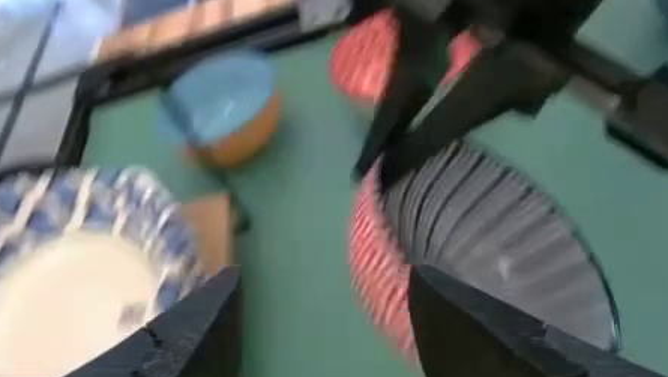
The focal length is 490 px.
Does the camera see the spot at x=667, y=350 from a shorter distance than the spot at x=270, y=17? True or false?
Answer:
true
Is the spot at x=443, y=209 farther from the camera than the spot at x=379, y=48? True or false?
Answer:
false
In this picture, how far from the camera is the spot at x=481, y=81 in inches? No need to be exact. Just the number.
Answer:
8
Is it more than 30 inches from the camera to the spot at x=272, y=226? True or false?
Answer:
false
